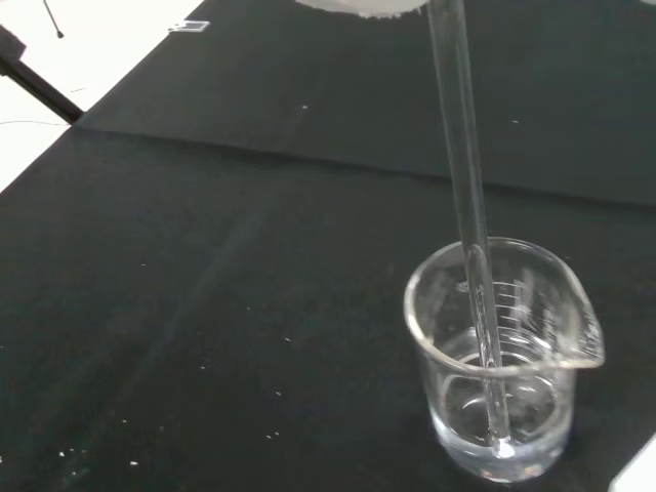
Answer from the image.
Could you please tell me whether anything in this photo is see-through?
Yes, there are see-through things in the photo.
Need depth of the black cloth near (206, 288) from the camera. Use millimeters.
418
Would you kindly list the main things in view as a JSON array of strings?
["clear beaker", "clear rod", "black work surface", "white rounded object at the top edge"]
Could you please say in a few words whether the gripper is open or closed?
Can't tell; its jaws aren't clearly visible.
